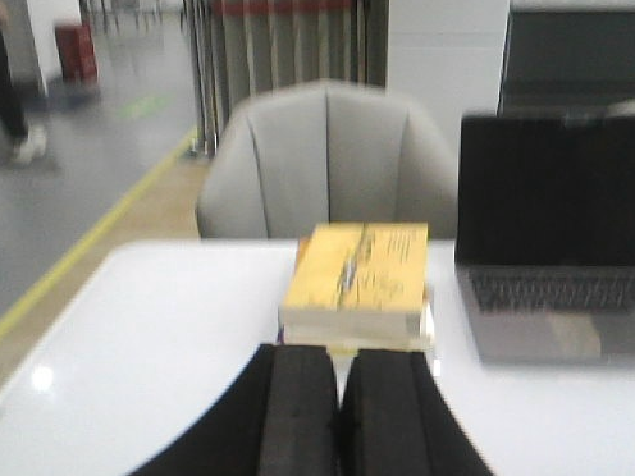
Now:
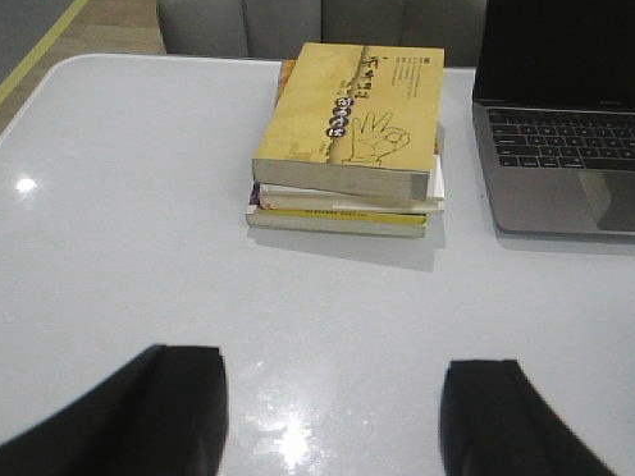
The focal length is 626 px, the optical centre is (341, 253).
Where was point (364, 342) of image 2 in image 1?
hidden
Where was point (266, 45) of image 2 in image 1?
[283, 233]
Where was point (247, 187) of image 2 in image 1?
[274, 330]
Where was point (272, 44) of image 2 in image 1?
[288, 232]
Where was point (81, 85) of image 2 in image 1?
[135, 265]
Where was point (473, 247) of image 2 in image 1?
[461, 376]
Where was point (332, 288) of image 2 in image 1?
hidden
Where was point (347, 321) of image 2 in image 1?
hidden
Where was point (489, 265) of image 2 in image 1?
[476, 389]
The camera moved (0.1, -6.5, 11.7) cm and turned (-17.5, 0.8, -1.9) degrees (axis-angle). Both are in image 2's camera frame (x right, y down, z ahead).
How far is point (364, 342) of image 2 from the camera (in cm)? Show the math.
Match in image 1: hidden, so can't triangulate
Depth by eye ~ 45.4 cm
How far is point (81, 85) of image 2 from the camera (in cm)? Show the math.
Match in image 1: (135, 265)
Lens distortion: small
Without the rotation = (135, 265) rotated by (17.5, -0.8, 1.9) degrees = (119, 61)
Shift in x = 119 - 81 = 38 px
Pixels from centre = 119 - 341 = -222 px
Depth = (focal length * move right - pixels from centre * move ahead) / shift = (626 * 0.1 - (-222) * 11.7) / 38 = (62.6 - (-2597.4)) / 38 = 2660 / 38 = 70.0 cm
